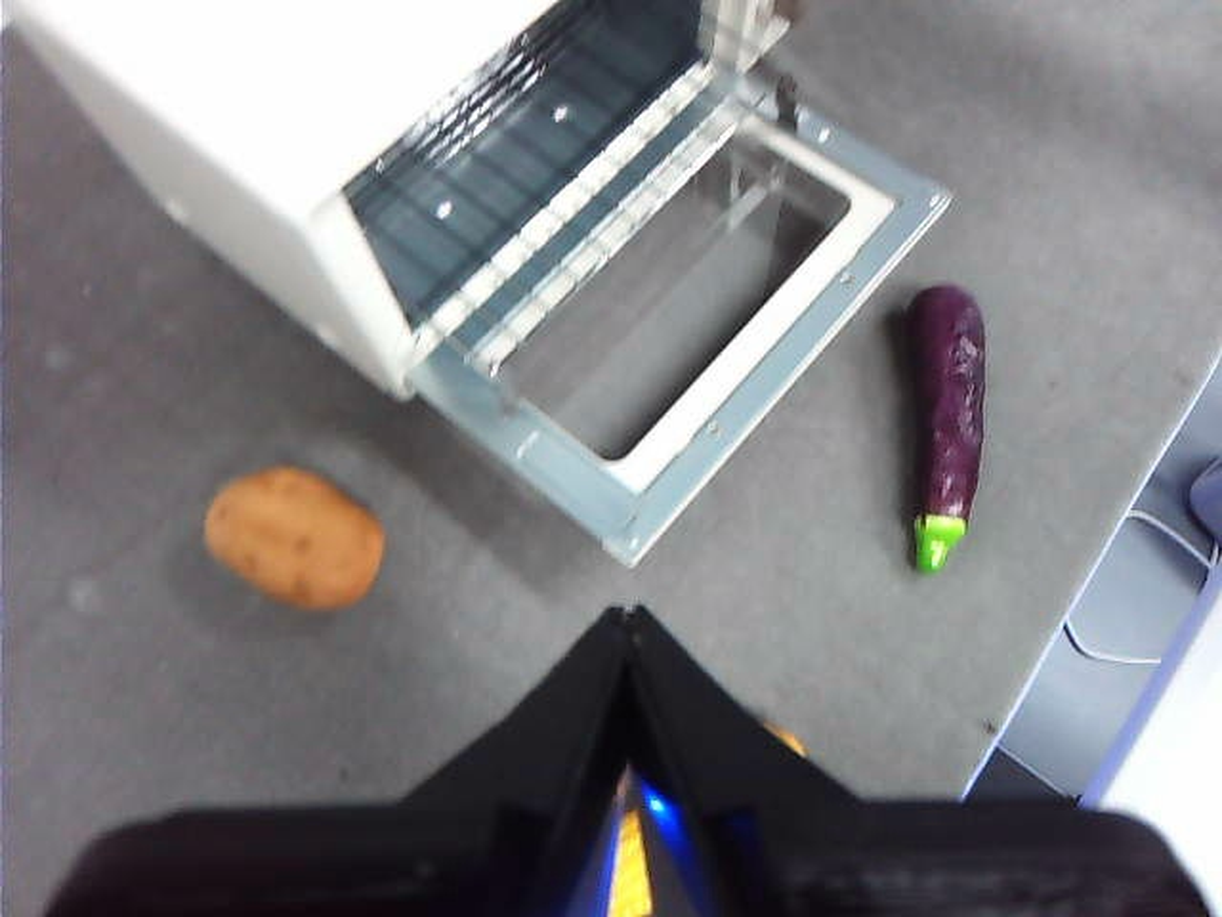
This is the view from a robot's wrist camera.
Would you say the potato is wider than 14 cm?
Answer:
no
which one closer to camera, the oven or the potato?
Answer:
oven
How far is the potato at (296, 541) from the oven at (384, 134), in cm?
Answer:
20.7
